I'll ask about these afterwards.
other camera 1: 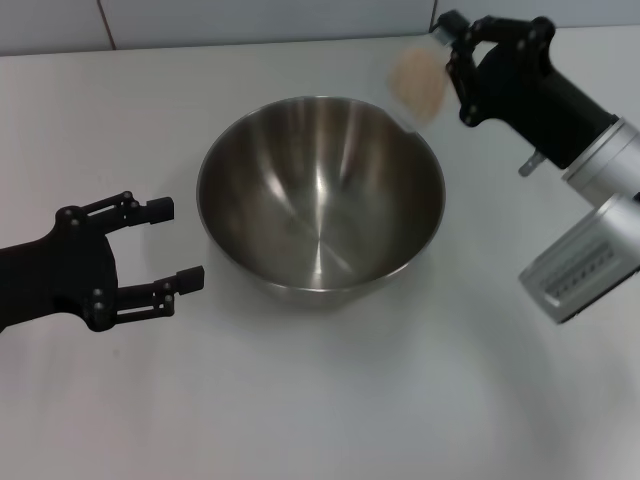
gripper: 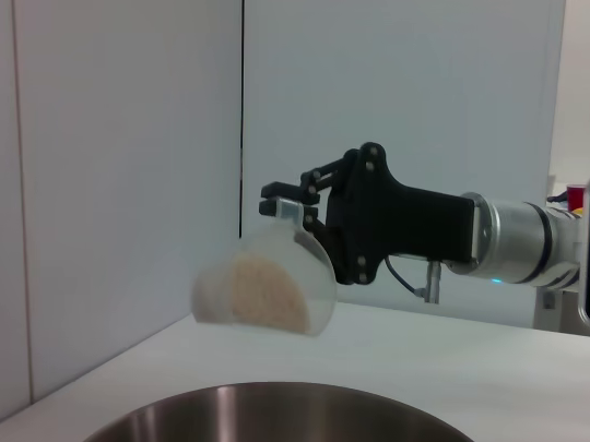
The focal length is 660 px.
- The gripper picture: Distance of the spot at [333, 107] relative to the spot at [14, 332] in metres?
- Approximately 0.482m.
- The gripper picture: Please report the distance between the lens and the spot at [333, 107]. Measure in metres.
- Around 0.869m.
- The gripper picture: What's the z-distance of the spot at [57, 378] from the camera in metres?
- The spot at [57, 378] sits about 0.620m away.
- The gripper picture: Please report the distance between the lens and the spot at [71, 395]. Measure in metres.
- Depth: 0.610m.
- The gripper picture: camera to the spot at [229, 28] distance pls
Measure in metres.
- 0.858m, roughly.
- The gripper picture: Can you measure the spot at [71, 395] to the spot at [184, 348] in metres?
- Roughly 0.144m in a straight line.
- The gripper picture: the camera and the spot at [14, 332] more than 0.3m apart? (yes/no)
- Yes
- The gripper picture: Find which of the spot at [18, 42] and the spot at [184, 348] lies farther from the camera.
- The spot at [184, 348] is farther.
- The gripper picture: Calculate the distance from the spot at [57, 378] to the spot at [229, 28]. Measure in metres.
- About 0.479m.
